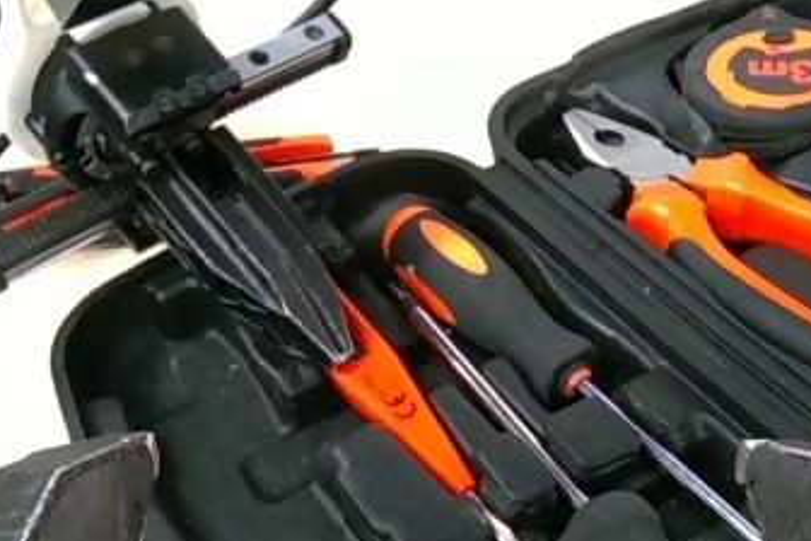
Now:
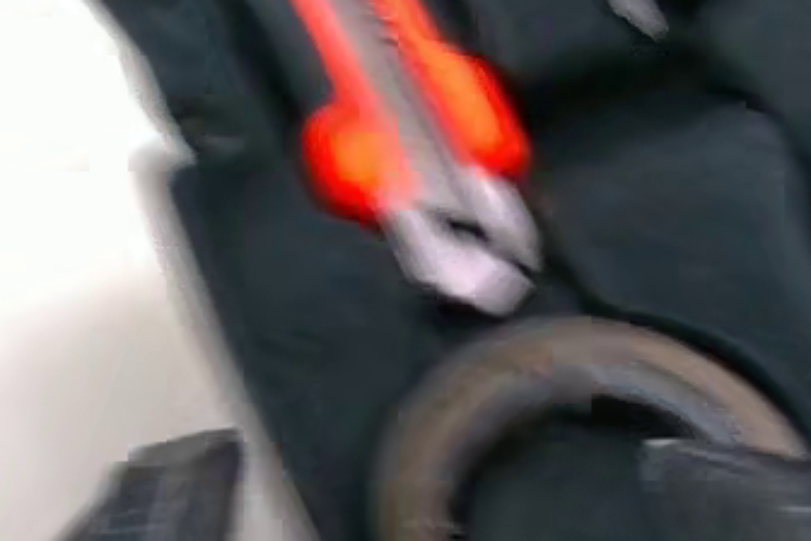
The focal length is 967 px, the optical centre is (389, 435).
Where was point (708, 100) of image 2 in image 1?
out of view
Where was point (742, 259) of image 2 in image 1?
out of view
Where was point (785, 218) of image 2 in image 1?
out of view
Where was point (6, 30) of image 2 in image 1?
out of view
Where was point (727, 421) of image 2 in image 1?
out of view
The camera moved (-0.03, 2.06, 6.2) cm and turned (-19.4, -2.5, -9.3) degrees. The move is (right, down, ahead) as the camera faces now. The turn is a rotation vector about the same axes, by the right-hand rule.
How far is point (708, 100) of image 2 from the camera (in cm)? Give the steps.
In image 1: out of view, so can't triangulate
Depth ≈ 14.1 cm
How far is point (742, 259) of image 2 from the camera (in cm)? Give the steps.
In image 1: out of view, so can't triangulate
Depth ≈ 12.6 cm
